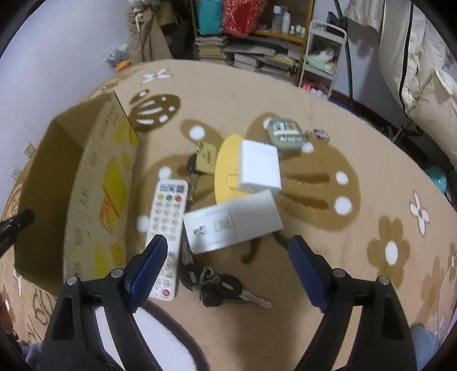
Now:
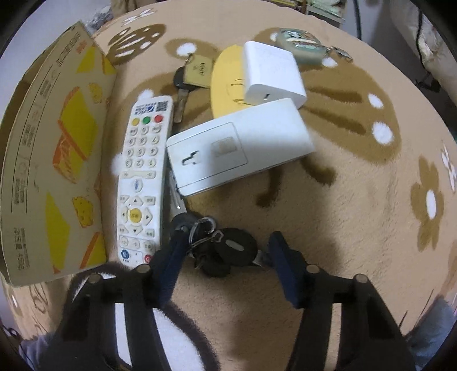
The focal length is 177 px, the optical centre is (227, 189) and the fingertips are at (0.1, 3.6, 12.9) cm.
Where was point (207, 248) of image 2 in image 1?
[209, 287]
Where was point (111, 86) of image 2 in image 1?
[135, 154]
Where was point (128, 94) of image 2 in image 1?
[150, 167]
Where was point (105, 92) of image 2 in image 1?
[131, 161]
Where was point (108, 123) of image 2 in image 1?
[133, 188]
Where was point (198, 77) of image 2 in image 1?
[205, 165]
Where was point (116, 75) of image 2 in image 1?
[139, 144]
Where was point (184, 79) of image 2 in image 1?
[196, 166]
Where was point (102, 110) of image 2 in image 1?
[129, 176]
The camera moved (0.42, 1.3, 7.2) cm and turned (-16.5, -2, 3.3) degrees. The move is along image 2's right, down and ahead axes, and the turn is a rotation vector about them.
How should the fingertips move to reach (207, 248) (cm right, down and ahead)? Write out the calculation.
In image 1: (209, 287)
Lens distortion: too large to triangulate
Estimated depth ~ 11.1 cm
Right of the camera ~ -1.3 cm
Down from the camera ~ 3.9 cm
From the fingertips = (right, down, depth) - fingertips = (-1.3, 3.9, 11.1) - (0.1, 3.6, 12.9) = (-1.4, 0.3, -1.8) cm
Is that point where the fingertips would close? yes
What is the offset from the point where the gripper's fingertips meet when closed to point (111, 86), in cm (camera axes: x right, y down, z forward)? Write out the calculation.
In image 1: (135, 154)
Lens distortion: too large to triangulate
Estimated depth ~ 15.6 cm
Right of the camera ~ -14.6 cm
Down from the camera ~ -13.0 cm
From the fingertips = (right, down, depth) - fingertips = (-14.6, -13.0, 15.6) - (0.1, 3.6, 12.9) = (-14.7, -16.6, 2.7) cm
Is that point where the fingertips would close? no
